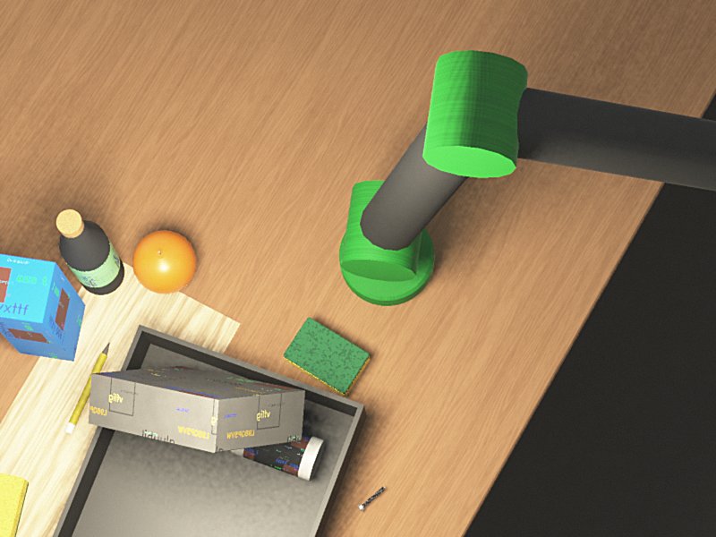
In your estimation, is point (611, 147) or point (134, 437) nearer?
point (611, 147)

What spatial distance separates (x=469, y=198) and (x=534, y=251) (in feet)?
0.362

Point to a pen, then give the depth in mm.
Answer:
(86, 392), 2521 mm

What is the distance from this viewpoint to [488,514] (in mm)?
3367

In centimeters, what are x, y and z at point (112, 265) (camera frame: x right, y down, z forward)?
(-30.9, -0.4, 249.0)

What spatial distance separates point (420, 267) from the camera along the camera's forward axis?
8.269 feet

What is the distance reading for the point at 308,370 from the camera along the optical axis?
2497 mm

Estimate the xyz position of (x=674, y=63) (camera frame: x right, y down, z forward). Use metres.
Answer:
(0.418, -0.271, 2.615)

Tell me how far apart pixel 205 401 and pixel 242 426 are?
5.8 centimetres

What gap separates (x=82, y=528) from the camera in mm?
2482

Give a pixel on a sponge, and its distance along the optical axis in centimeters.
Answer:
(327, 357), 250.1 centimeters

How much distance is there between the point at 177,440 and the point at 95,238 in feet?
0.949

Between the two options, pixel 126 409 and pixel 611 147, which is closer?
pixel 611 147

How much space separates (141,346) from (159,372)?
9.0cm

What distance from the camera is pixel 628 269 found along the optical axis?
3.470m

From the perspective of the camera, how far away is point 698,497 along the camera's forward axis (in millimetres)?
3359

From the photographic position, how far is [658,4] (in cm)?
263.8

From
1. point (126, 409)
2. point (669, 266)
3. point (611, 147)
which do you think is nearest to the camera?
point (611, 147)

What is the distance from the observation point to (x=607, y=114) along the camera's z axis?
199.1cm
